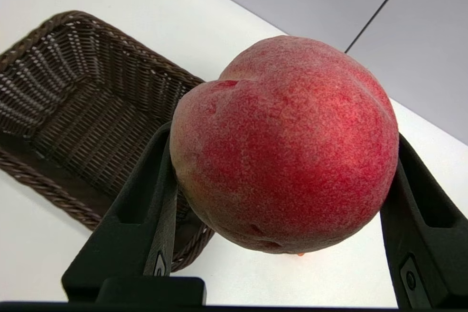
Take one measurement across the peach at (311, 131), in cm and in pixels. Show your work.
Actual size ≈ 7.1 cm
Edge pixels: (199, 216), (377, 83)
Apparent size = √((377 - 199)² + (216 - 83)²) = 222 px
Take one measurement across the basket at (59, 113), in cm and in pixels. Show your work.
Actual size ≈ 20.7 cm
Edge pixels: (13, 177), (120, 30)
Apparent size = √((120 - 13)² + (177 - 30)²) = 182 px
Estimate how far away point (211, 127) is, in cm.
8.7
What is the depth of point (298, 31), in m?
0.534
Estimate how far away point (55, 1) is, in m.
0.499
